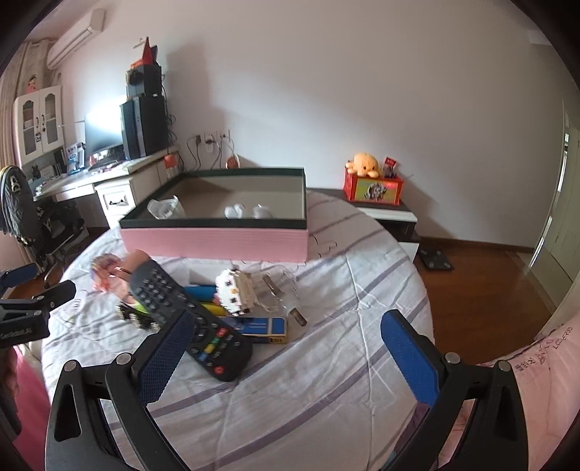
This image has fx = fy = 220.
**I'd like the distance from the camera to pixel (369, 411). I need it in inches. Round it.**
approx. 5in

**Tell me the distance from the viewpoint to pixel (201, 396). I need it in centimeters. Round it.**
approx. 14cm

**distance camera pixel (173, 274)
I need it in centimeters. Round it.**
approx. 26cm

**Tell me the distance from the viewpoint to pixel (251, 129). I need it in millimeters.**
approx. 1201mm

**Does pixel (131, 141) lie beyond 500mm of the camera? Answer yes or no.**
yes

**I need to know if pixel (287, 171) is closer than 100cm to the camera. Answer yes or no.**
yes

